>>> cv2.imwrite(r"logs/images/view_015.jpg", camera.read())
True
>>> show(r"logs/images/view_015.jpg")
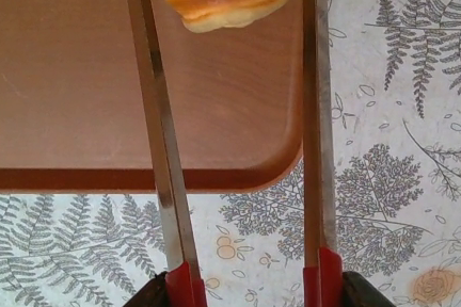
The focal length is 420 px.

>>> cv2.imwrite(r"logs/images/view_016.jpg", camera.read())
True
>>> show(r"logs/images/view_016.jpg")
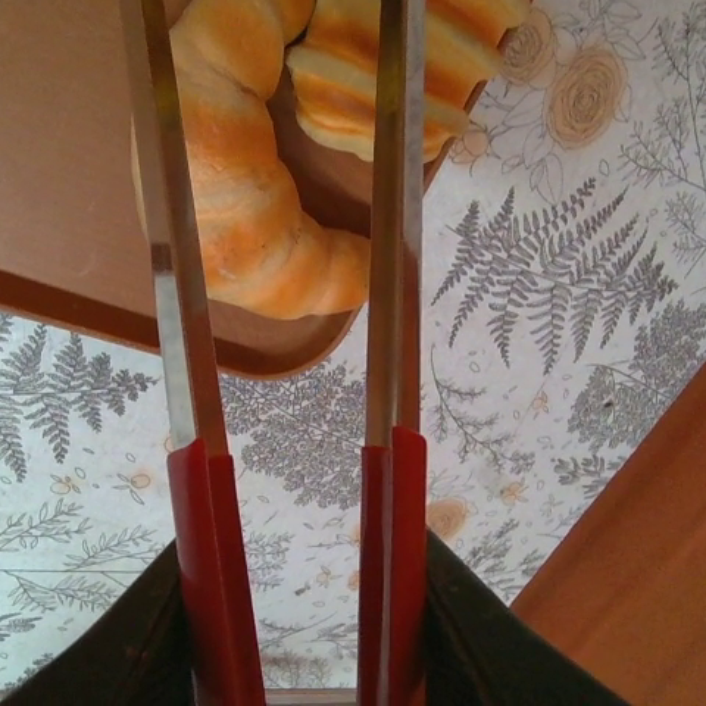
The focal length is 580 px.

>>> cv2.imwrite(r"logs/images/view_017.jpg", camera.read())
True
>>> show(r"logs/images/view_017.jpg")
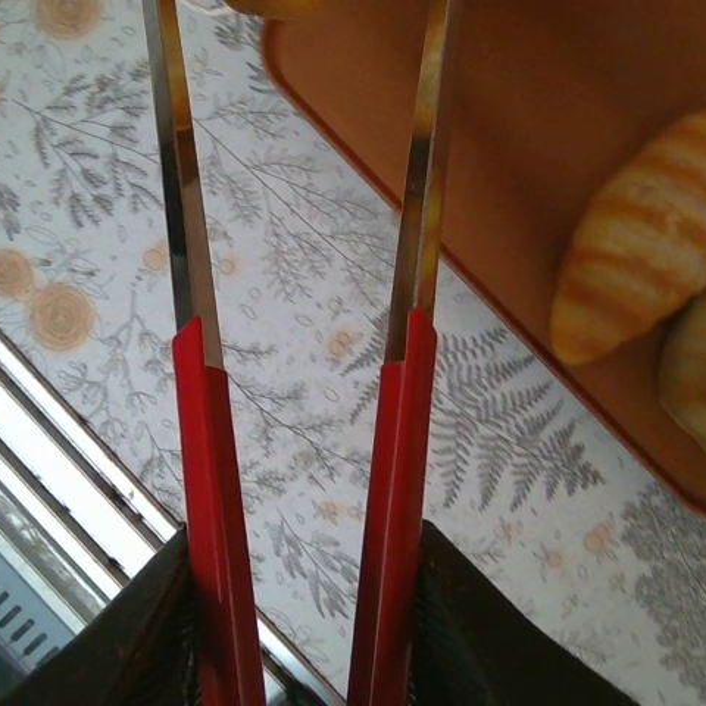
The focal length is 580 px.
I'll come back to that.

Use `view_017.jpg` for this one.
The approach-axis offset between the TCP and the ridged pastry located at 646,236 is 19.2 centimeters.
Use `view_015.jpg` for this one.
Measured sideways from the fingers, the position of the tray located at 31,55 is 10.8 centimeters left.
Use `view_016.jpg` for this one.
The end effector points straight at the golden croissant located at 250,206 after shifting 1.4 centimeters left and 3.5 centimeters up.
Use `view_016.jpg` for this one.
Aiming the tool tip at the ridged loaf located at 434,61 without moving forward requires 4.0 centimeters right and 7.4 centimeters up.
